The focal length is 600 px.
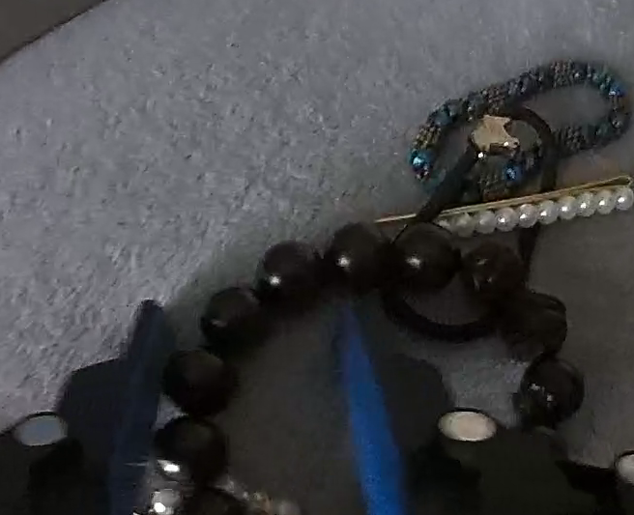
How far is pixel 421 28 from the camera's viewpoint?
17.3cm

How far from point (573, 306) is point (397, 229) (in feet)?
0.15

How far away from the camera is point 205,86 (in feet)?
0.52

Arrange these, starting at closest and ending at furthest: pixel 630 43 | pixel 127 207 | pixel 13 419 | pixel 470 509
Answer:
pixel 470 509, pixel 13 419, pixel 127 207, pixel 630 43

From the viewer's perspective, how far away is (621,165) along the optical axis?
14.7 cm

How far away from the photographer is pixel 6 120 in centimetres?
15.2

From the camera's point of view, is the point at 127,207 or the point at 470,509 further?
the point at 127,207

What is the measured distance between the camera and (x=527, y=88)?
0.517 feet

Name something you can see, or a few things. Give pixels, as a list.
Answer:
- black bead bracelet (360,256)
- blue bead bracelet (570,75)

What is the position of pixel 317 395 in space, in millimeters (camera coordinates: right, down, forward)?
(0, 28, 118)

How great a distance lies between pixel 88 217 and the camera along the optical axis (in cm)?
13.7

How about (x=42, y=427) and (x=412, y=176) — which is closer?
(x=42, y=427)

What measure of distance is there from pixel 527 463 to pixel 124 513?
5.4 centimetres

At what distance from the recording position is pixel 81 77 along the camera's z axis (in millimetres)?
161

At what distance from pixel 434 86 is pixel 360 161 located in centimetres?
3.6

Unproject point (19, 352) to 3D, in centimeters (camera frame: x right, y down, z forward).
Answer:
(-6.5, 2.3, 11.9)

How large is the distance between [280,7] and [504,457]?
0.15 m

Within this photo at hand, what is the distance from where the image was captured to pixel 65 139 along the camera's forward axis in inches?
5.85
